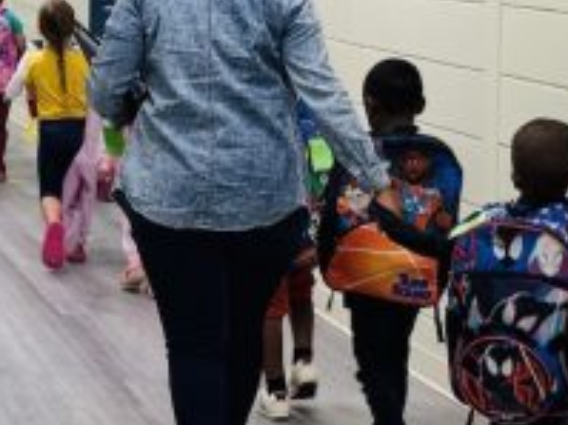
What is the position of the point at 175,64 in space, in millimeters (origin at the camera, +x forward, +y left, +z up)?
(4619, 233, 319)

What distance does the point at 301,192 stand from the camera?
15.4 feet

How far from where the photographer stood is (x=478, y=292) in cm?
440

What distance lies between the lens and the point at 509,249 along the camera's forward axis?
4363 millimetres

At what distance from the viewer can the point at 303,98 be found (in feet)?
15.0

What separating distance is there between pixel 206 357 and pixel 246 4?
774 millimetres

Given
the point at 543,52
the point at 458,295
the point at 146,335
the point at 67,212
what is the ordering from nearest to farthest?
the point at 458,295, the point at 543,52, the point at 146,335, the point at 67,212

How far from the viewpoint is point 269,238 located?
4643 mm

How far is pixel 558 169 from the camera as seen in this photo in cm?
442

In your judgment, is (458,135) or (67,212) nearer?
(458,135)

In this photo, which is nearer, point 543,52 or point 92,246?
point 543,52

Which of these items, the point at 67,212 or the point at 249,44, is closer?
the point at 249,44

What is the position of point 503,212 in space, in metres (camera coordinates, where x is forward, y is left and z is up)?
(4.41, -0.45, 0.00)

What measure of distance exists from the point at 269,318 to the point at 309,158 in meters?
0.49

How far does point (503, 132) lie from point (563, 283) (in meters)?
1.60

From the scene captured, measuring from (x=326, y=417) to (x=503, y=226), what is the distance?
168 centimetres

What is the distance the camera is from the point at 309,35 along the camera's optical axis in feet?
15.2

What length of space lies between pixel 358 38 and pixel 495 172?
1.44m

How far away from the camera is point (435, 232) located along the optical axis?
4.85m

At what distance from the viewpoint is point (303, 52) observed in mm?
4617

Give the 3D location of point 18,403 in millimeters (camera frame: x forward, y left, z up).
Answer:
(5967, 735, -529)

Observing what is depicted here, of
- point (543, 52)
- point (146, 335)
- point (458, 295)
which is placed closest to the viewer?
point (458, 295)

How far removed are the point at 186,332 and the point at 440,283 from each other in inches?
24.8
